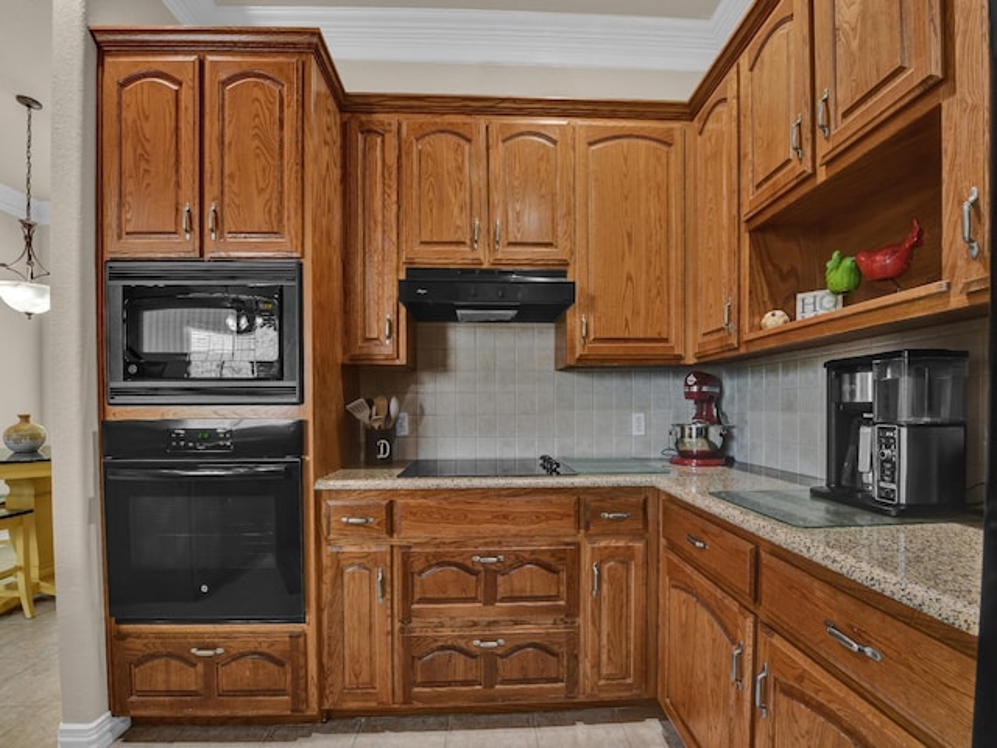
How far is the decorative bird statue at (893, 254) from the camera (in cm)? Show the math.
Edges: (859, 272), (923, 234)
Real size ≈ 20.6 cm
Size in pixels = √((923 - 859)² + (272 - 234)²) = 74 px
Focal length ≈ 520 px
Distance from the camera = focal length · real size / size in pixels = 520 · 20.6 / 74 = 144.8 cm
